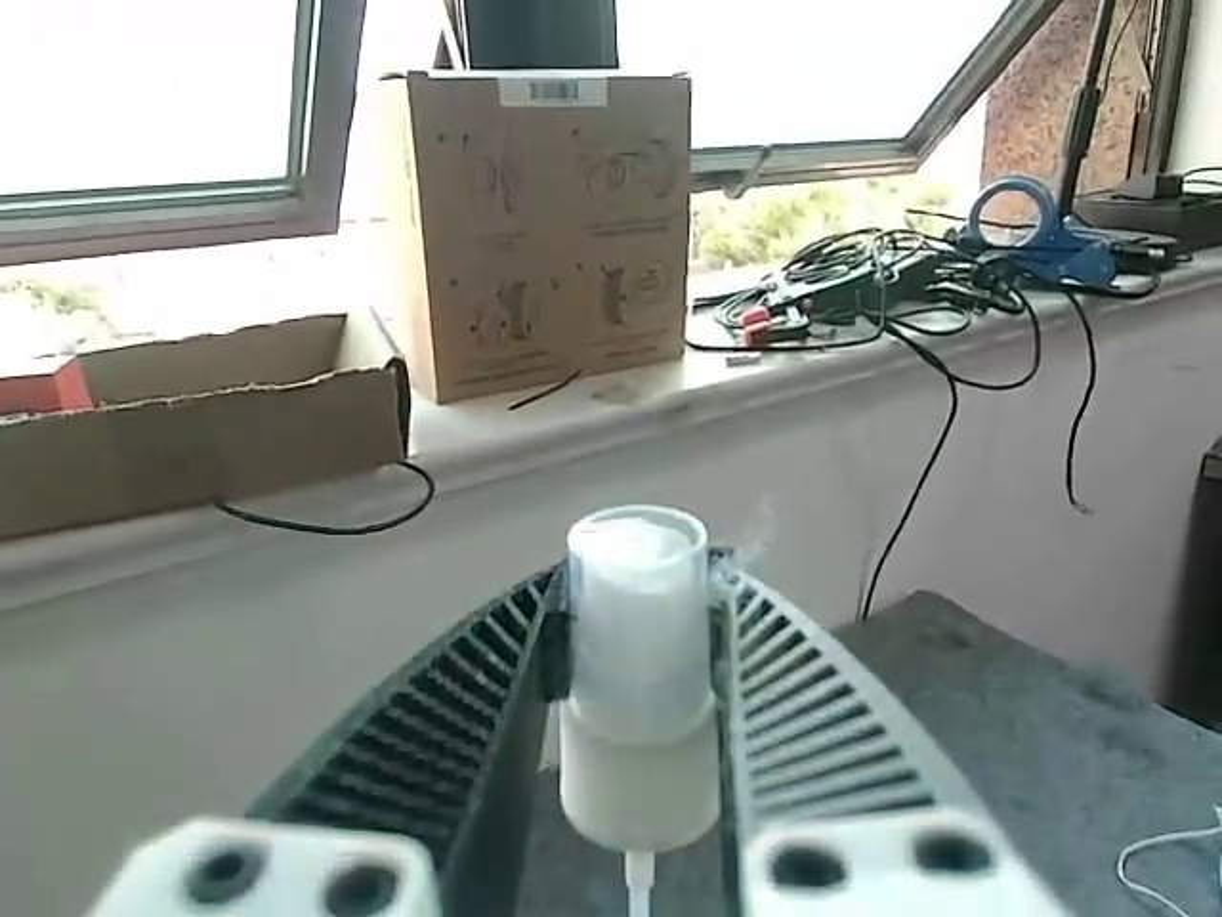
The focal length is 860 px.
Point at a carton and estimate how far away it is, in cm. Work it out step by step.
Position in the image: (535, 232)
Endpoints: (532, 78), (536, 385)
Span in pixels = sqrt((536 - 532)**2 + (385 - 78)**2) = 307 px
Actual span ~ 17.8 cm
Distance = focal length * actual span / span in pixels = 860 * 17.8 / 307 = 49.9 cm
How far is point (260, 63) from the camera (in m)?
0.74
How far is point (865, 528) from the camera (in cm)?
72.0
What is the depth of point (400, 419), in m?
0.41
